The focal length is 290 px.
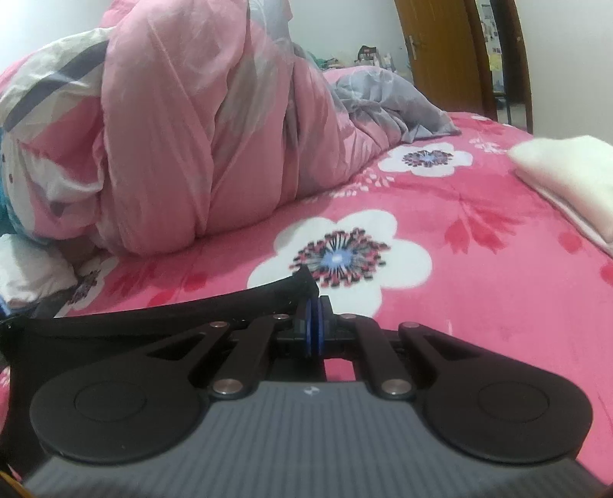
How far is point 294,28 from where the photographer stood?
1976 mm

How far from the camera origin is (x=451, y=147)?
654 millimetres

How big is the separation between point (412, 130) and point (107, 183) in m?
0.76

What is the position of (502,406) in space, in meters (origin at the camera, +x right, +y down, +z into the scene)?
(0.040, 0.036, 0.042)

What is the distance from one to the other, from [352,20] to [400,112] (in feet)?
5.97

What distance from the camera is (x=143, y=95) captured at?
28.4 centimetres

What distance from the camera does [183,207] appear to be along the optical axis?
41.7 centimetres

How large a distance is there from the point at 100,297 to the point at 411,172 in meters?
0.69

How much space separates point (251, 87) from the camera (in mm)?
353

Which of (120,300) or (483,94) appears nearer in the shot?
(120,300)

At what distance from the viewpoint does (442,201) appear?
0.44 metres

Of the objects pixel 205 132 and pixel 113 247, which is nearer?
pixel 205 132

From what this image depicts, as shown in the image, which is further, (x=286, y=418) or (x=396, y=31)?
(x=396, y=31)

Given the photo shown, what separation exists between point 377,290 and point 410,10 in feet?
7.30

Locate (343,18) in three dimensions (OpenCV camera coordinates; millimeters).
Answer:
(270, -1806, 1855)

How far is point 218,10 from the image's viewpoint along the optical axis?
11.06 inches

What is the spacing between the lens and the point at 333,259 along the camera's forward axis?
1.267 feet

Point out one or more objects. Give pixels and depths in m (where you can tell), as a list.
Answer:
- folded white cloth (567, 180)
- pink floral bedspread (479, 307): 0.244 m
- black garment (161, 310)
